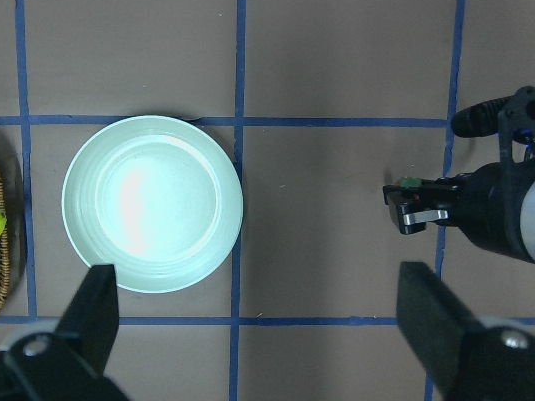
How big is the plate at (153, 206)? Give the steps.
Physical span ≈ 19.5 cm
Edge pixels: (62, 204), (242, 204)
Span in pixels = 242 - 62 = 180 px
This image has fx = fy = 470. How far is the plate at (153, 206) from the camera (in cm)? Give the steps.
Distance from the camera = focal length · physical span / span in pixels = 470 · 19.5 / 180 = 50.9 cm
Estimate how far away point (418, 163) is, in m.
0.53
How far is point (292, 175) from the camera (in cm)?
53.0
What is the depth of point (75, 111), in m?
0.52
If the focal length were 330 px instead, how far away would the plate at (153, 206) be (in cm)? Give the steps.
Distance from the camera = focal length · physical span / span in pixels = 330 · 19.5 / 180 = 35.8 cm
